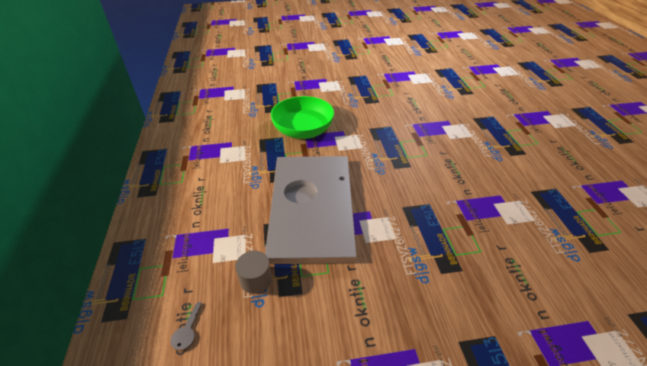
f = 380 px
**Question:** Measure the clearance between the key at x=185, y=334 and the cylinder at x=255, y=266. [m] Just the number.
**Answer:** 0.05

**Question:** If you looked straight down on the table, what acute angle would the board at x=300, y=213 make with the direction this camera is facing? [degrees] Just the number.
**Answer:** 0

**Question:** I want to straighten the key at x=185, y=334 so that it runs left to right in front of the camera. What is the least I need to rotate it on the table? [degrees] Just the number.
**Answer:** 69

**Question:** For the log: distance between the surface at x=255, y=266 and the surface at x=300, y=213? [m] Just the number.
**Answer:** 0.11

